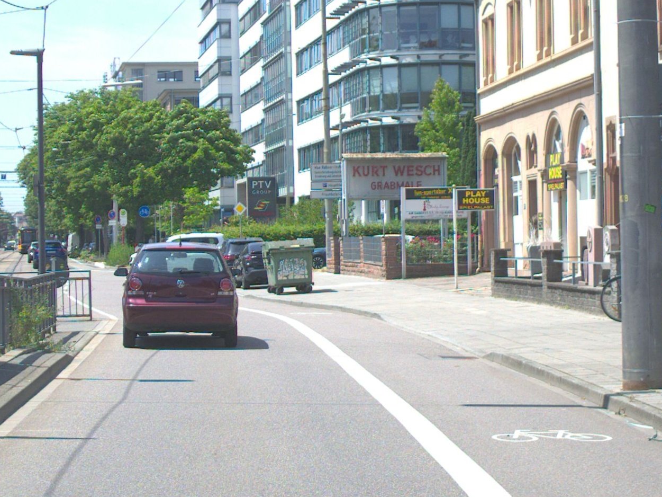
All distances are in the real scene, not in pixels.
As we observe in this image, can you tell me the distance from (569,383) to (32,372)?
5.59m

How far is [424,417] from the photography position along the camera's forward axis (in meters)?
15.5

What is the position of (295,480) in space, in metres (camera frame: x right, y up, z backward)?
(-0.23, -1.45, -11.43)

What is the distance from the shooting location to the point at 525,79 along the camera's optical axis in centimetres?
5284

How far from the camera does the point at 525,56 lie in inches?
2095

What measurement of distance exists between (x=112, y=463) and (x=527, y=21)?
42.3 metres

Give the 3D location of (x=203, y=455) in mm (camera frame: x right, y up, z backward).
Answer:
(-897, -1445, -12738)

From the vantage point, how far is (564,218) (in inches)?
1917

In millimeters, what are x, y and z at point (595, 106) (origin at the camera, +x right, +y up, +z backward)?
(6467, 3458, -44772)

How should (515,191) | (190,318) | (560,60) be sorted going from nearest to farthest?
1. (190,318)
2. (560,60)
3. (515,191)

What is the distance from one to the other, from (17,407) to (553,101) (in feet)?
116

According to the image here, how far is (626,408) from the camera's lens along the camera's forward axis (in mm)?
16187

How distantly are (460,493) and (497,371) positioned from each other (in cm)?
1026

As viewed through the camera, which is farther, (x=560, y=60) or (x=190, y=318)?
(x=560, y=60)

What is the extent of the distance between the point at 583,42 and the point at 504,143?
11320mm

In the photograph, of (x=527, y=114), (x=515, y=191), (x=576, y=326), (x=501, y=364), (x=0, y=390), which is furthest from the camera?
(x=515, y=191)

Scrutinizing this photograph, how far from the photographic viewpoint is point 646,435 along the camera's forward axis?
46.9 feet

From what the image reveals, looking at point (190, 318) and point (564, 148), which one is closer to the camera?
point (190, 318)

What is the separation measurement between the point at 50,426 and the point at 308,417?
2223 millimetres

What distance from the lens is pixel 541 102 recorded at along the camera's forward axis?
1981 inches

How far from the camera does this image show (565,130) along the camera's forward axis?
158ft

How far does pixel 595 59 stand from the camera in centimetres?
4444

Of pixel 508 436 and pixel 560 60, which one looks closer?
pixel 508 436
